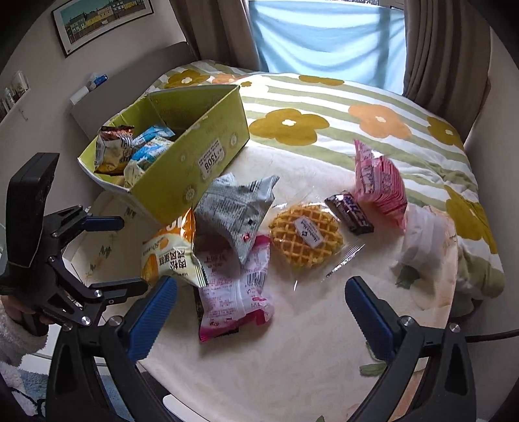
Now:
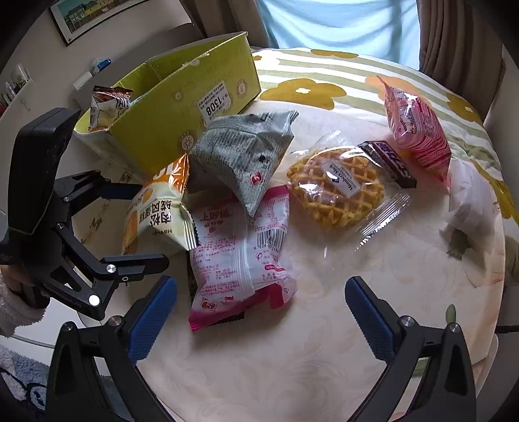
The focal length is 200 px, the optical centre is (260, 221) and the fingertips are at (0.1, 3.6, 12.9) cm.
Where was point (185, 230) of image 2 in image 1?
[196, 273]
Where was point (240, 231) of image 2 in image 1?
[234, 272]
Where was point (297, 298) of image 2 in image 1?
[275, 318]
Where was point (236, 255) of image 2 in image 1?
[232, 290]
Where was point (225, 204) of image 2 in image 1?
[222, 251]
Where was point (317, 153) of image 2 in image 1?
[292, 210]
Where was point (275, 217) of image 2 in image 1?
[259, 262]
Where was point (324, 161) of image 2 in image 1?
[297, 217]
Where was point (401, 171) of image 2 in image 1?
[360, 221]
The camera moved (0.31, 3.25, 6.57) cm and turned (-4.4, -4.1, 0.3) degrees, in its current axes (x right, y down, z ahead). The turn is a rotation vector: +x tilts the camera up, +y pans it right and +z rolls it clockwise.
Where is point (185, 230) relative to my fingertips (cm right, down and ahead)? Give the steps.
In image 1: (196, 273)
Lens distortion: too large to triangulate
Depth ≈ 13.9 cm
Right of the camera ≈ -5.5 cm
Down from the camera ≈ 0.6 cm
Offset = (right, down, depth) - fingertips = (-5.5, 0.6, 13.9) - (0.1, 3.6, 12.9) = (-5.6, -3.0, 1.0) cm
Is that point where the fingertips would close? no
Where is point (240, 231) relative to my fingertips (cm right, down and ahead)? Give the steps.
In image 1: (234, 272)
Lens distortion: too large to triangulate
Depth ≈ 15.5 cm
Right of the camera = (x - centre x) · depth / focal length = (240 - 260) · 15.5 / 200 = -1.6 cm
Down from the camera = (y - centre y) · depth / focal length = (231 - 221) · 15.5 / 200 = 0.8 cm
Offset = (right, down, depth) - fingertips = (-1.6, 0.8, 15.5) - (0.1, 3.6, 12.9) = (-1.7, -2.8, 2.6) cm
Is that point where the fingertips would close? no
